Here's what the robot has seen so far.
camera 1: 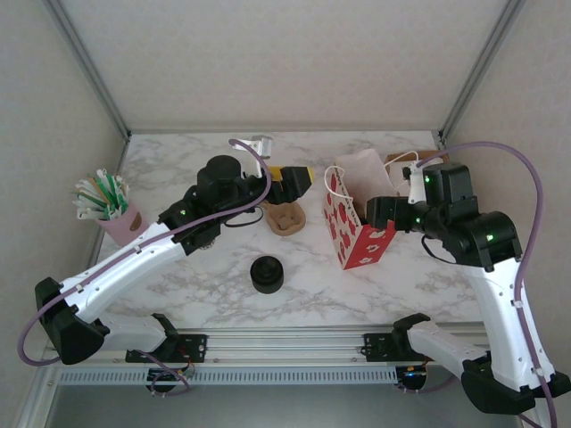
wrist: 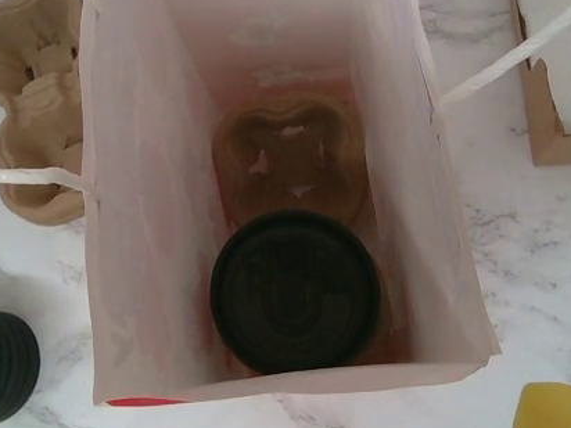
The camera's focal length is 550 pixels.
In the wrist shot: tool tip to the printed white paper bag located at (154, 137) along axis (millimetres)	178
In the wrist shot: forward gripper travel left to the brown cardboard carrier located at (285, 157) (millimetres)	334
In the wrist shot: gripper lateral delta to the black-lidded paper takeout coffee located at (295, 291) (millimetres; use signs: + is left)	-24
